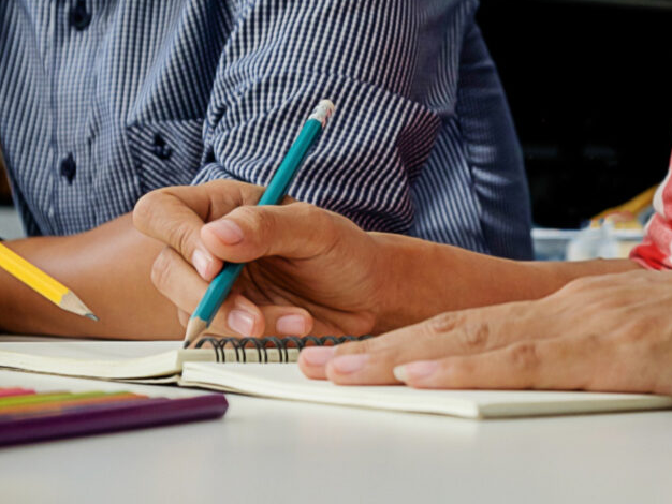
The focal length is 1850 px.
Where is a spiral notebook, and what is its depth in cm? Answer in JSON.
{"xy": [285, 382], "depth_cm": 67.8}
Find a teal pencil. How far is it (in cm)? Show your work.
Pixel: (266, 198)
Edge pixels: (186, 343), (327, 100)
Size in pixels = √((327 - 186)² + (343 - 100)²) = 281 px
True size ≈ 13.6 cm
Distance from the camera = focal length × true size / size in pixels = 1850 × 13.6 / 281 = 89.5 cm
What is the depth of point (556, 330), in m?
0.695
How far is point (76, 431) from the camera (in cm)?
56.4
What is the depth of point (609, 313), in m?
0.694
